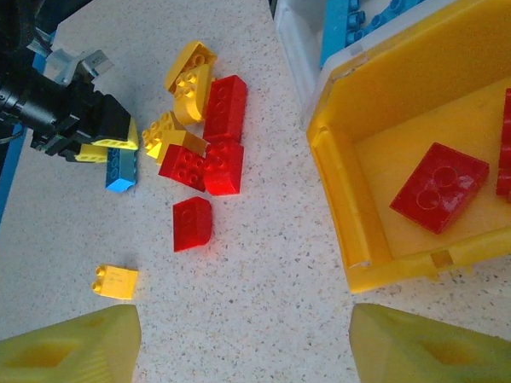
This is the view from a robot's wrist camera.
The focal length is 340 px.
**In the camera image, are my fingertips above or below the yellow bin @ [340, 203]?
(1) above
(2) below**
(2) below

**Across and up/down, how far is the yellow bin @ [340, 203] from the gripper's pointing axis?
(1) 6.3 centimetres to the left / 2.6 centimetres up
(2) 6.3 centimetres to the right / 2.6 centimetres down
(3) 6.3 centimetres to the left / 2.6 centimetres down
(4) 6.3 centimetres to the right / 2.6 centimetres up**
(2) 6.3 centimetres to the right / 2.6 centimetres down

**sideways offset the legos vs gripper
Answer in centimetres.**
1.6 centimetres to the left.

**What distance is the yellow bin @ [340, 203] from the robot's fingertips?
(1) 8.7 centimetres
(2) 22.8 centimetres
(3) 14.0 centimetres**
(3) 14.0 centimetres

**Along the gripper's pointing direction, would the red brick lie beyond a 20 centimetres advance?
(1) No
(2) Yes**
(1) No

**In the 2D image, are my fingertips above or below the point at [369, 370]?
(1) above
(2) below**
(1) above

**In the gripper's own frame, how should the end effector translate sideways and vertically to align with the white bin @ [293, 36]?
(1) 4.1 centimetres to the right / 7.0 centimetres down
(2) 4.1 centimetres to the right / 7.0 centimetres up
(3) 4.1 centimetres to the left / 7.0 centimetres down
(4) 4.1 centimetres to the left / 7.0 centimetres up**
(2) 4.1 centimetres to the right / 7.0 centimetres up

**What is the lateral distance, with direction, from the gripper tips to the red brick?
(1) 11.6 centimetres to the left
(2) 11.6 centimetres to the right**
(2) 11.6 centimetres to the right

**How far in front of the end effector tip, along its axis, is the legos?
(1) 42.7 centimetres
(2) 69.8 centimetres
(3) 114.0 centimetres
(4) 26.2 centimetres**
(4) 26.2 centimetres

